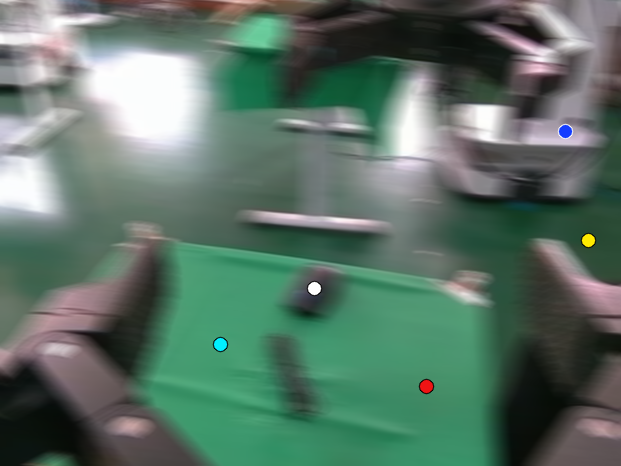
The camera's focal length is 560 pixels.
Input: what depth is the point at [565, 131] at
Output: The point at [565, 131] appears at a camera distance of 2.40m.
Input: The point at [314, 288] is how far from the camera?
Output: The distance from the camera to the point at [314, 288] is 0.85m.
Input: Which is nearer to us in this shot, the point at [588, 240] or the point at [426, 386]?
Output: Of the point at [588, 240] and the point at [426, 386], the lower depth value goes to the point at [426, 386].
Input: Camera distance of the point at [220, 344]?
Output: From the lens, the point at [220, 344] is about 0.77m away.
